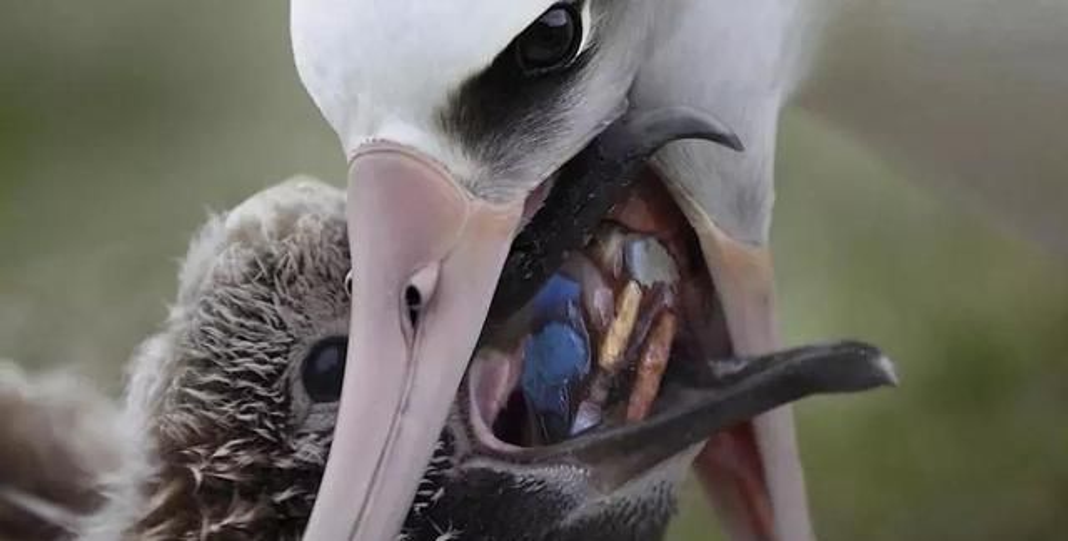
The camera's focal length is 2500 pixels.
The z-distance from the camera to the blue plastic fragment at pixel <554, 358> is 20in.
